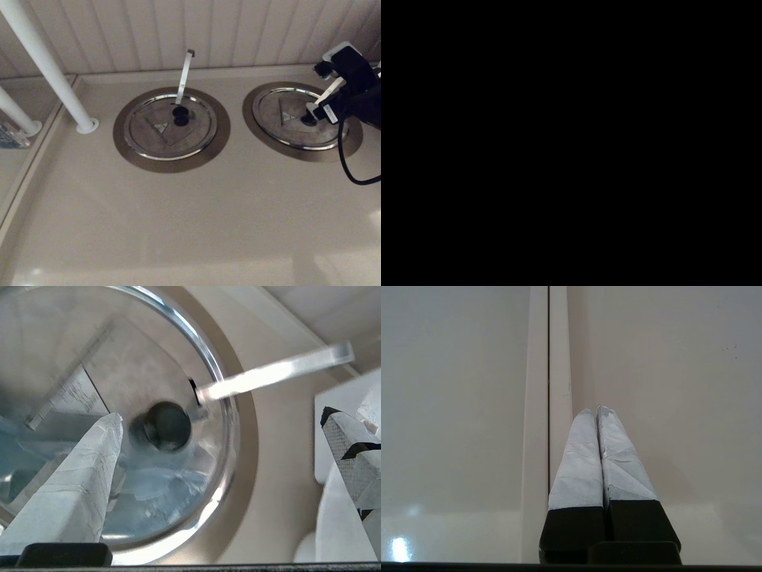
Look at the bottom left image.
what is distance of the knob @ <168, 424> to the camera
21.1 centimetres
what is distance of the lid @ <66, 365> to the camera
19.6 centimetres
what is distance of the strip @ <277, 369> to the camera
35.4 centimetres
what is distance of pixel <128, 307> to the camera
23.3 centimetres
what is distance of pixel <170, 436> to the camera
21.0 centimetres
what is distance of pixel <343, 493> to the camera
25.9 centimetres
